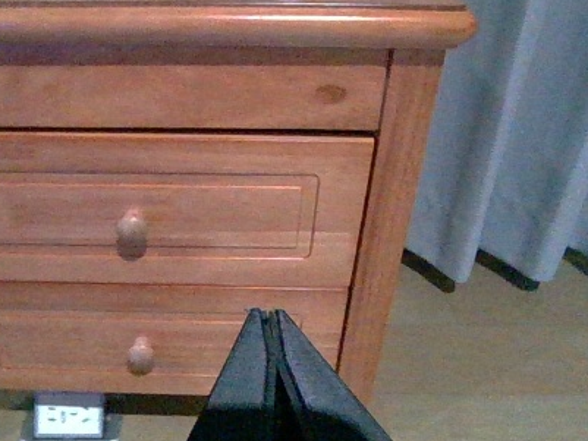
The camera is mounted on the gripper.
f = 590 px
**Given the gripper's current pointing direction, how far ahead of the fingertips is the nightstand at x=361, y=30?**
12.8 in.

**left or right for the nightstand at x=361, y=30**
Right.

